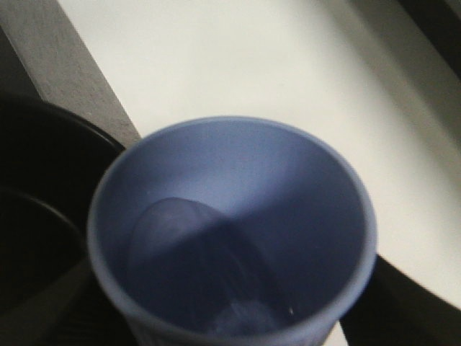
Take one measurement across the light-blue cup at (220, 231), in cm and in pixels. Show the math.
True span ≈ 7.3 cm
Edges: (88, 231), (375, 231)
Span in the image = 375 - 88 = 287 px
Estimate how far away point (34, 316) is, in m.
0.071
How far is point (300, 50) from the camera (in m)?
0.326
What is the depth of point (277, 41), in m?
0.334
